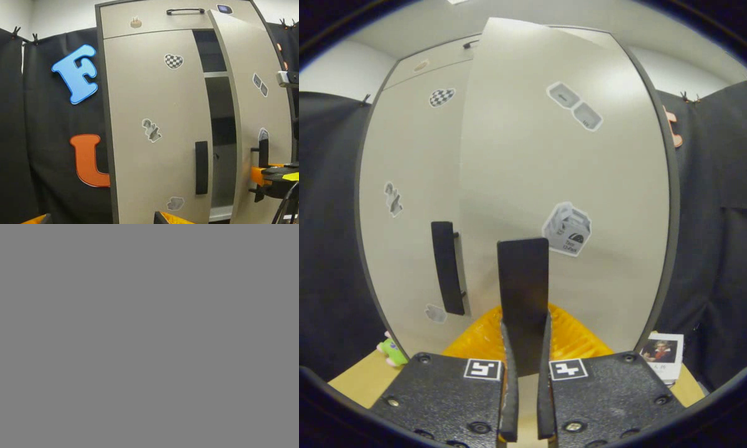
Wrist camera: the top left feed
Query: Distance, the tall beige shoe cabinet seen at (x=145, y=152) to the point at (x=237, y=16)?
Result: Looks like 0.516 m.
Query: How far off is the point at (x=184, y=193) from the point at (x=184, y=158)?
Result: About 0.101 m apart.
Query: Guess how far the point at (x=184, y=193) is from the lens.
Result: About 0.452 m from the camera.
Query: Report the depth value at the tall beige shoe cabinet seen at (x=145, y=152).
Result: It's about 0.464 m away.
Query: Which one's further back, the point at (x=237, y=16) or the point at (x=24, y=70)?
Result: The point at (x=24, y=70) is farther.
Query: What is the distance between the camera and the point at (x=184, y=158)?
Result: Roughly 0.460 m from the viewpoint.
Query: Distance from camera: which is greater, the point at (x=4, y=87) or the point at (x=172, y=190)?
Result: The point at (x=4, y=87) is farther.
